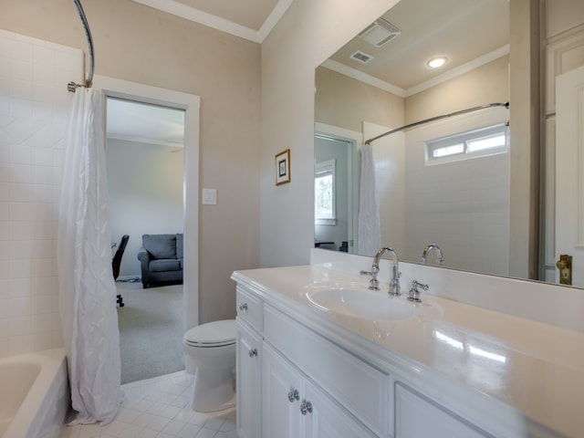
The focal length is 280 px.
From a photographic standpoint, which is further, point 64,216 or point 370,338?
point 64,216

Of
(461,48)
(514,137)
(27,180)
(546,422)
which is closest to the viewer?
(546,422)

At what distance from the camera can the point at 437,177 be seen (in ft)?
3.62

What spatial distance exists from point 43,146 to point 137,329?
196 centimetres

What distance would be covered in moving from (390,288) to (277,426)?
66 cm

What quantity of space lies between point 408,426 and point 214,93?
234cm

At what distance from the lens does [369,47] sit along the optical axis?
1363 mm

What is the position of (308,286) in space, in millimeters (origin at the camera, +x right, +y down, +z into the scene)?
(69, 274, 1134)

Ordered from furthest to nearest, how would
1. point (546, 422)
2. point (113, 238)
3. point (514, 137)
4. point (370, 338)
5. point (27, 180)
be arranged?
1. point (113, 238)
2. point (27, 180)
3. point (514, 137)
4. point (370, 338)
5. point (546, 422)

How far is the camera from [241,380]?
1336mm

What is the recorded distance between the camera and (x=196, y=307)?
6.86 ft

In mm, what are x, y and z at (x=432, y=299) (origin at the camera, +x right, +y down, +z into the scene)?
(478, 275, 948)

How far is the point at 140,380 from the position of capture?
1.98m

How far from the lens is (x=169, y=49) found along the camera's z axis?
2045 millimetres

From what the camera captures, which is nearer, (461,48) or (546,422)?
(546,422)

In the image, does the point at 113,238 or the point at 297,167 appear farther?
the point at 113,238

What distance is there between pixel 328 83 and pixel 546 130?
1102 millimetres

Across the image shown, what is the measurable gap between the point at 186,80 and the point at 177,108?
0.72 ft

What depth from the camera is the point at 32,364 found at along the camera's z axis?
1.58 meters

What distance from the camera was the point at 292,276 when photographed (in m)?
1.34

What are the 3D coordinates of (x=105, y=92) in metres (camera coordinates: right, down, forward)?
(-1.25, -0.85, 1.86)

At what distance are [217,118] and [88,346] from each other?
1.75 meters

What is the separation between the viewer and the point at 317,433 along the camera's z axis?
31.3 inches
